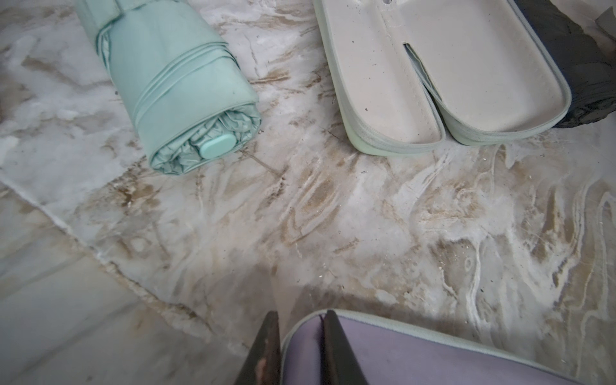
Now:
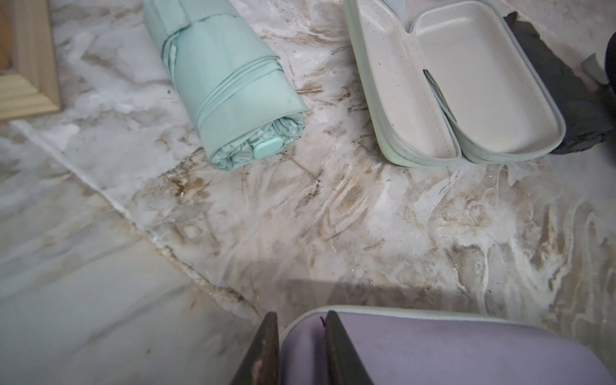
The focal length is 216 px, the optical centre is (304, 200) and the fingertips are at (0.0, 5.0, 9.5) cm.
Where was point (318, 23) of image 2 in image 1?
[285, 3]
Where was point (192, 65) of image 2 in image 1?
[127, 60]
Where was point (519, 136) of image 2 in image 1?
[516, 110]
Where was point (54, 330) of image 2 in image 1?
out of view
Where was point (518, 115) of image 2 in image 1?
[515, 87]
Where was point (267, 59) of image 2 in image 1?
[210, 46]
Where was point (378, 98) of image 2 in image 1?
[343, 80]
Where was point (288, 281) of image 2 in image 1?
[247, 293]
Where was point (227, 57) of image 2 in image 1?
[163, 47]
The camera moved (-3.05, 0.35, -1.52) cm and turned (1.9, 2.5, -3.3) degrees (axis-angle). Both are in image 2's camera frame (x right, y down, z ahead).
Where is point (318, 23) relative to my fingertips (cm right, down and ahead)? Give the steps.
In image 1: (285, 3)
Lens distortion: small
Corrected for the turn = (285, 3) rotated by (-1.9, -2.5, 3.3) degrees = (287, 14)
Disparity in x = 287 - 318 = -31 px
Pixels from centre = 287 - 304 = -17 px
Depth = (focal length · move right - pixels from centre · move ahead) / disparity = (216 · (-3.05) - (-17) · (-1.52)) / (-31) = (-658.8 - 25.84) / (-31) = -684.64 / (-31) = 22.1 cm
Right of the camera ≈ 1.4 cm
Down from the camera ≈ -16.9 cm
From the fingertips = (right, down, depth) - fingertips = (1.4, -16.9, 22.1) - (0.0, 5.0, 9.5) = (1.4, -21.9, 12.6) cm
If I closed now, would that point be between the fingertips? no
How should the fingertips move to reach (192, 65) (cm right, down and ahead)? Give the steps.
In image 1: (127, 60)
Lens distortion: small
Corrected for the turn = (127, 60) rotated by (-1.9, -2.5, 3.3) degrees = (123, 55)
Disparity in x = 123 - 192 = -69 px
Pixels from centre = 123 - 304 = -181 px
Depth = (focal length · move right - pixels from centre · move ahead) / disparity = (216 · (-3.05) - (-181) · (-1.52)) / (-69) = (-658.8 - 275.12) / (-69) = -933.92 / (-69) = 13.5 cm
Right of the camera ≈ -7.0 cm
Down from the camera ≈ -7.9 cm
From the fingertips = (right, down, depth) - fingertips = (-7.0, -7.9, 13.5) - (0.0, 5.0, 9.5) = (-7.0, -12.9, 4.0) cm
If I closed now, would that point be between the fingertips? no
